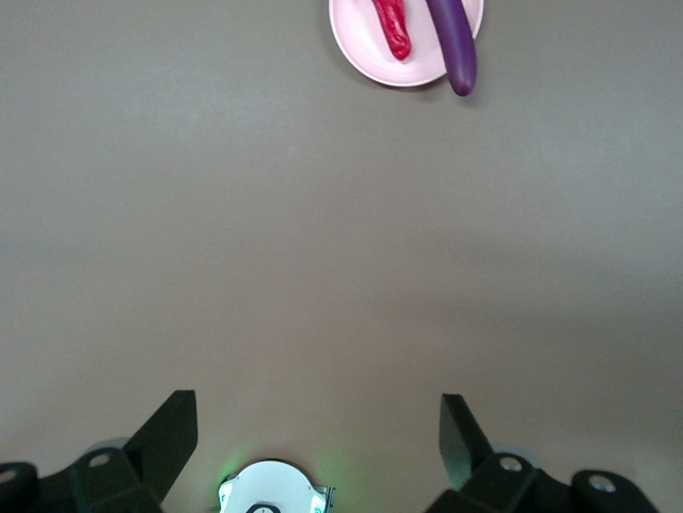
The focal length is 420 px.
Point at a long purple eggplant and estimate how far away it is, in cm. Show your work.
Location: (449, 16)
Edges: (442, 49), (473, 40)
Apparent span = √((473 − 442)² + (49 − 40)²) = 32 px
True span ≈ 3.9 cm
Distance from the camera = focal length × true span / apparent span = 420 × 3.9 / 32 = 51.2 cm
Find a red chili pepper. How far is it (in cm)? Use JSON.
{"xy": [401, 43], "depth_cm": 54.0}
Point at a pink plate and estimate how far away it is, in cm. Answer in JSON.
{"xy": [354, 20], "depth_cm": 55.6}
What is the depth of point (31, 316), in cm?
66.7
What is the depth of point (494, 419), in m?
0.69
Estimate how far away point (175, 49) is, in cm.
57.6
